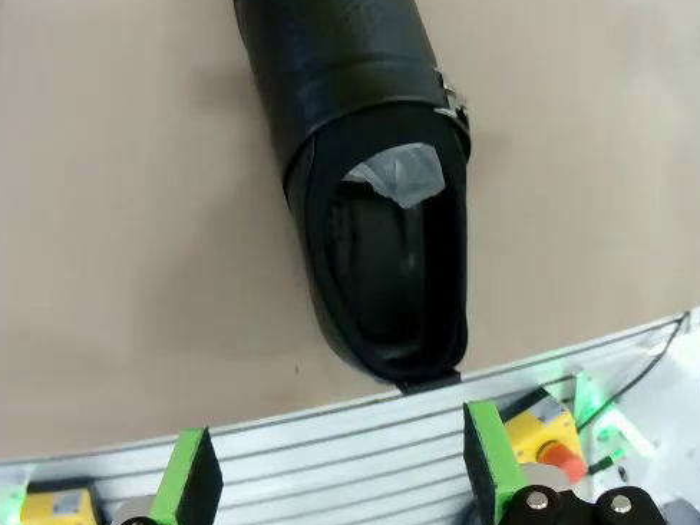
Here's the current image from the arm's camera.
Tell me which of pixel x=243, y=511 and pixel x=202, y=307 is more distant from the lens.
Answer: pixel x=243, y=511
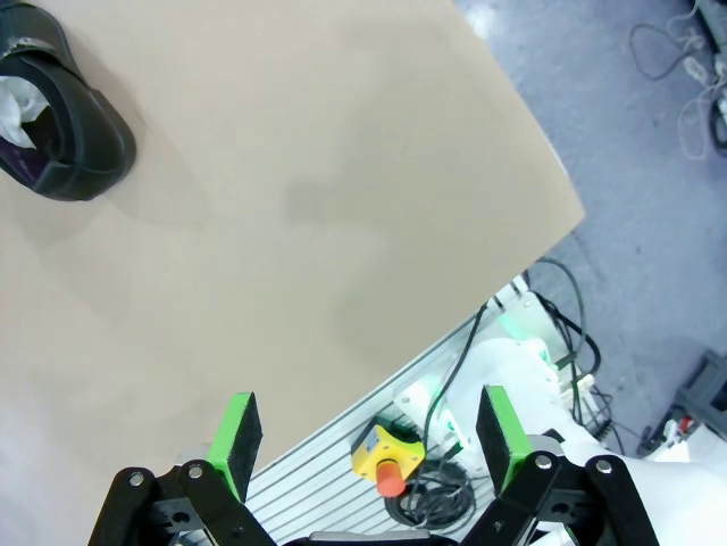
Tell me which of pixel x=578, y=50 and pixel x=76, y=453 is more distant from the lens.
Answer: pixel x=578, y=50
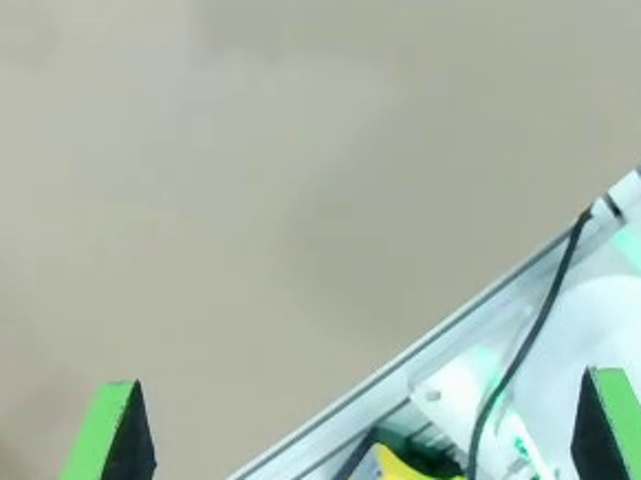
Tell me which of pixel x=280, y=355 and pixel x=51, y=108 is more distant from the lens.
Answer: pixel x=280, y=355
